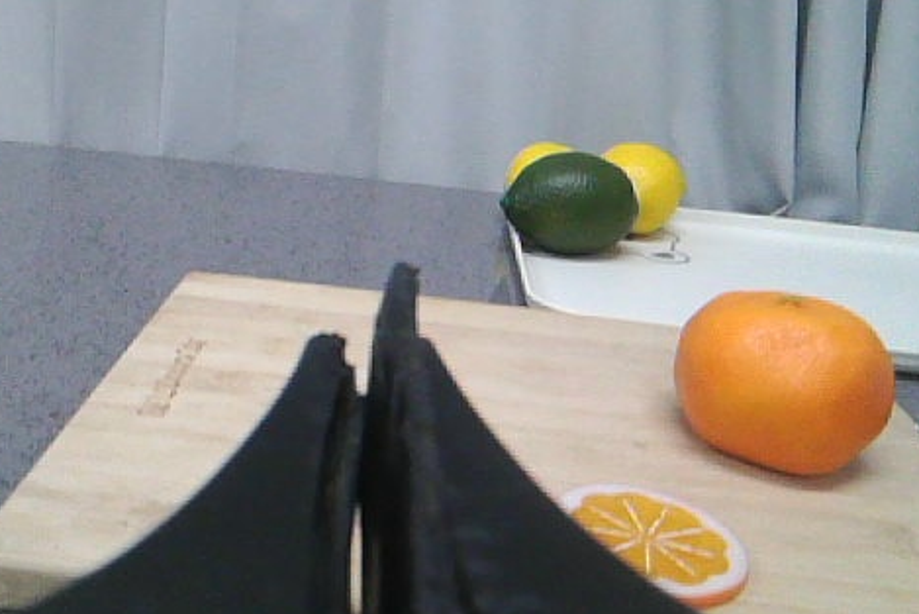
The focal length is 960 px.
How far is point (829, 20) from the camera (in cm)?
75.4
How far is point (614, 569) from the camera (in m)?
0.072
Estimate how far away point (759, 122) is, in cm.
77.8
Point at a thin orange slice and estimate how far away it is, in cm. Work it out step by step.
Position in the image: (655, 540)
Edge pixels: (586, 486), (741, 589)
Apparent span = √((741 - 586)² + (589 - 486)²) = 186 px
True span ≈ 5.7 cm
Depth = focal length × true span / apparent span = 960 × 5.7 / 186 = 29.4 cm
